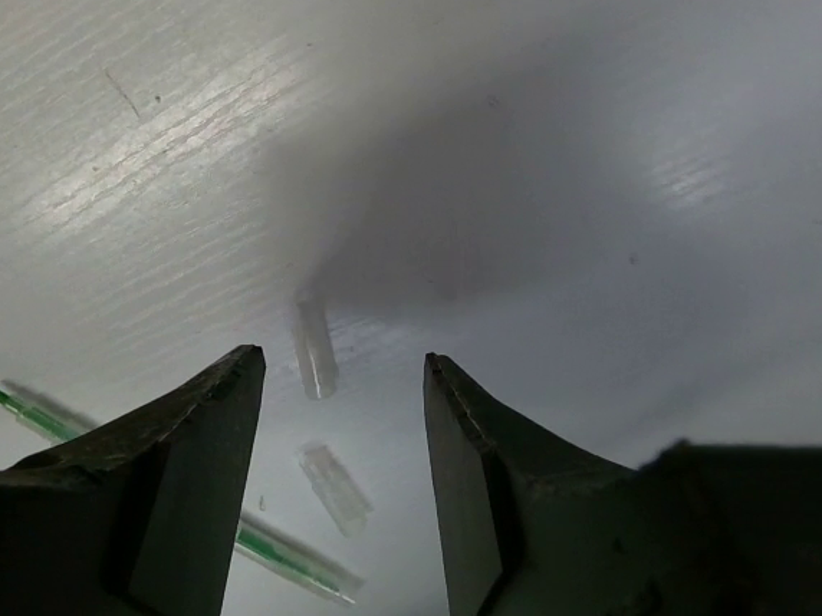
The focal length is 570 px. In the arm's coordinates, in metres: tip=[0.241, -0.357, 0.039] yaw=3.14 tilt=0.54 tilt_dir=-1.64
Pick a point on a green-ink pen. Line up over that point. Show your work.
Green-ink pen: at (255, 537)
Spot straight below the gripper: (339, 327)
Gap right in the image ≈ -0.031 m
Gap up in the image ≈ -0.083 m
Image right, in the arm's axes = (cos(yaw), sin(yaw)) = (cos(3.14), sin(3.14)) = (-1.000, 0.002)
Image up, in the arm's axes = (-sin(yaw), cos(yaw)) = (-0.002, -1.000)
Move = gap right × image right + gap up × image up = -0.031 × (-1.000, 0.002) + (-0.083) × (-0.002, -1.000) = (0.031, 0.083) m
New position = tip + move = (0.241, -0.357) + (0.031, 0.083) = (0.272, -0.274) m
Distance to move = √(0.031² + 0.083²) = 0.089 m
Lined up before the move (within 0.02 m)? 0.089 ≥ 0.02, so no
